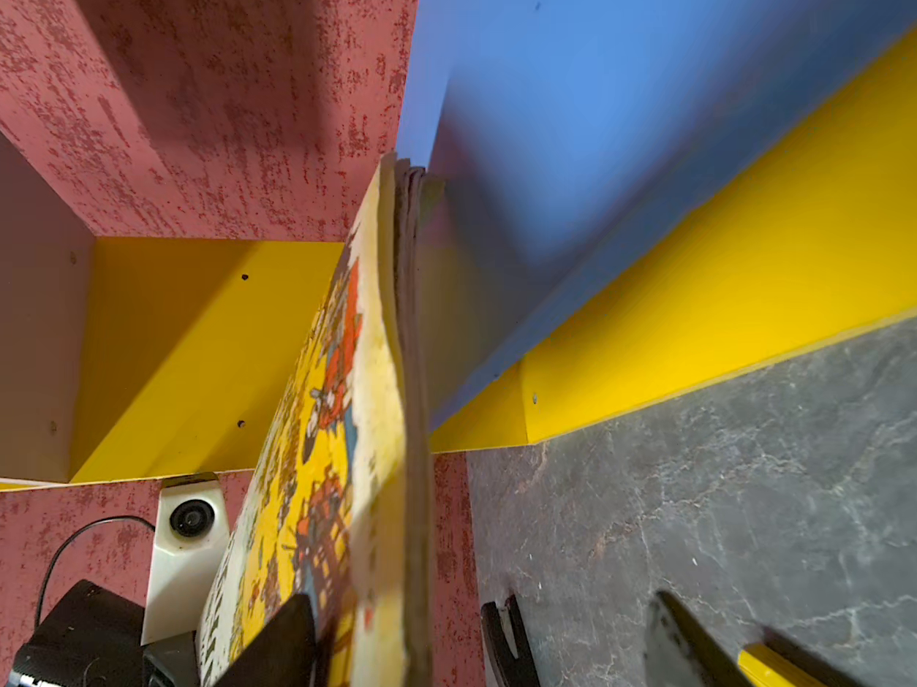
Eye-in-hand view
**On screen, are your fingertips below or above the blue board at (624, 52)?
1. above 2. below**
2

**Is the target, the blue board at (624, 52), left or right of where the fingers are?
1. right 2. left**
1

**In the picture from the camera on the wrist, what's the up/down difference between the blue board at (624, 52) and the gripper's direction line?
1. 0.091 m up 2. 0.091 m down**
1

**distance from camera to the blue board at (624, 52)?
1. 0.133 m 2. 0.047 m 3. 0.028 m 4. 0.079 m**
4

